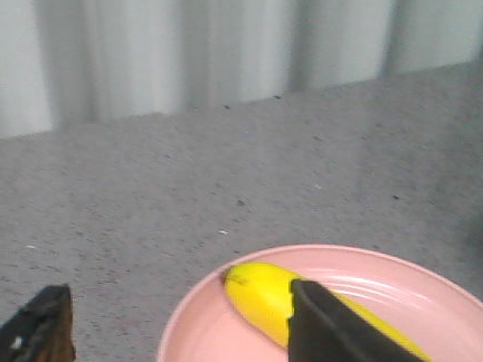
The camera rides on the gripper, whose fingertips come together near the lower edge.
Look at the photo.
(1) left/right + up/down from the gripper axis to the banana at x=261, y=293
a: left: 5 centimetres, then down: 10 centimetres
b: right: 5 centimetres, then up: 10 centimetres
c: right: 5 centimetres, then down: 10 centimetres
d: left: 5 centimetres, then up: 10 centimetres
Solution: c
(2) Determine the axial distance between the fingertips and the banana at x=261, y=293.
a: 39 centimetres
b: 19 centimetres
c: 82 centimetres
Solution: b
